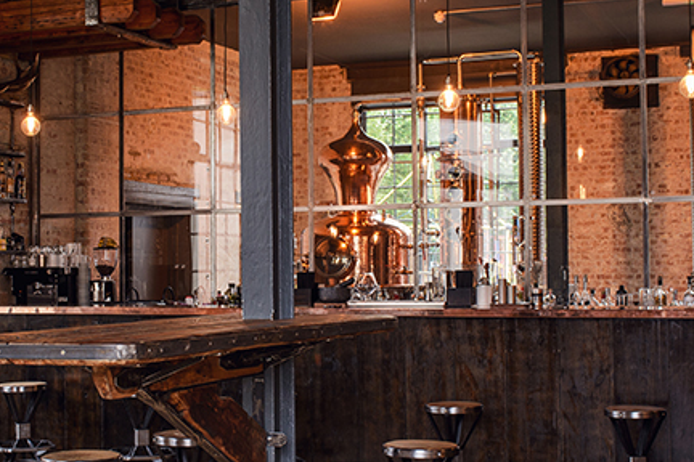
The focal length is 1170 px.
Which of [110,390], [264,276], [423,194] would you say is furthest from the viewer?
[423,194]

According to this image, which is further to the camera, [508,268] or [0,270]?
[508,268]

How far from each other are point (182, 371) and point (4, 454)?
4.12 m

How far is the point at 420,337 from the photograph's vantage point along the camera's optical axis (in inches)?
269

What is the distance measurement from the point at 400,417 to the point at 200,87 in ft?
20.6

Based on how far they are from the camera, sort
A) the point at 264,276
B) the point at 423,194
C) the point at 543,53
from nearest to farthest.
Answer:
the point at 264,276, the point at 543,53, the point at 423,194

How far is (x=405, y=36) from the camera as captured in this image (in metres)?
12.2

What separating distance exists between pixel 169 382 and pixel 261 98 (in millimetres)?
1458

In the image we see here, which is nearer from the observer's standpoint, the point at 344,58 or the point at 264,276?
the point at 264,276

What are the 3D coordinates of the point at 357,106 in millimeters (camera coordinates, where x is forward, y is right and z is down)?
(11254, 93, -1193)

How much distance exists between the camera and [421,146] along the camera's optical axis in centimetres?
1080

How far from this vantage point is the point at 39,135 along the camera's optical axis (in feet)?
33.8

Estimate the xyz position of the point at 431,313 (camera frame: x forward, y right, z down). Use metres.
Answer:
(6.84, 0.48, 0.48)

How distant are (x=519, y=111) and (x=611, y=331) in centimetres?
539

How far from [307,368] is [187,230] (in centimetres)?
459

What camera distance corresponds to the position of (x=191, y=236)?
11387 mm

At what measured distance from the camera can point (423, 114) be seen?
1091 cm

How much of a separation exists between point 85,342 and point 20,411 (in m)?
4.67

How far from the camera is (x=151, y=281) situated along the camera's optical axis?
1077 centimetres

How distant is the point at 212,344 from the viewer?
3.72 m

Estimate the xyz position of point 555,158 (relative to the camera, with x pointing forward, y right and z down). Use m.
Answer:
(9.44, 1.64, -0.58)

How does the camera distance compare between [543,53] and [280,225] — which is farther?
[543,53]

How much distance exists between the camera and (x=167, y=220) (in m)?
11.0
